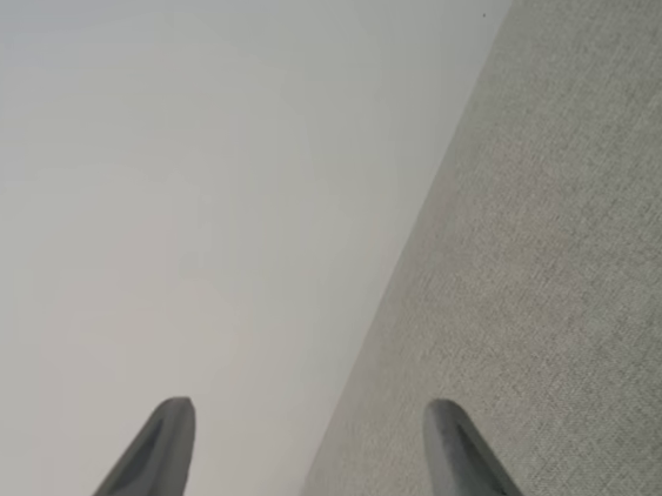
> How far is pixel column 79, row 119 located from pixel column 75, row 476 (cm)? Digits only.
44.1
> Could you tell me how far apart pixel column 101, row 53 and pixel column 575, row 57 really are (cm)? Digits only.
41.1
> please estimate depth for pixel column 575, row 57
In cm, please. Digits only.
26.5
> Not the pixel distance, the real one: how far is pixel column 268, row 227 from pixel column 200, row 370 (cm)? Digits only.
19.1
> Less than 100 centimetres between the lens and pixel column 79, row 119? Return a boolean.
true
